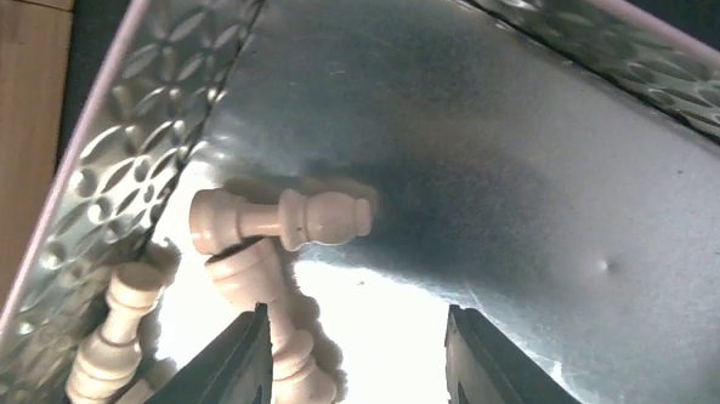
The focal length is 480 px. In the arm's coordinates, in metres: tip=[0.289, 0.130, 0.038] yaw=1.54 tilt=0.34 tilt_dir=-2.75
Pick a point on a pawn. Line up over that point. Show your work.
Pawn: at (329, 218)
Spot straight below the gripper: (374, 281)
Gap right in the picture ≈ -0.010 m
Gap up in the picture ≈ 0.019 m
Picture right, in the arm's axes = (cos(yaw), sin(yaw)) = (cos(1.54), sin(1.54)) = (0.031, 1.000)
Picture up, in the arm's axes = (-sin(yaw), cos(yaw)) = (-1.000, 0.031)
Move = gap right · picture right + gap up · picture up = -0.010 · (0.031, 1.000) + 0.019 · (-1.000, 0.031) = (-0.019, -0.009) m
Target = tip + move = (0.289, 0.130) + (-0.019, -0.009) = (0.270, 0.121) m
Distance to move = √((-0.019)² + (-0.009)²) = 0.021 m
Lined up already (within 0.02 m)? 0.021 ≥ 0.02, so no
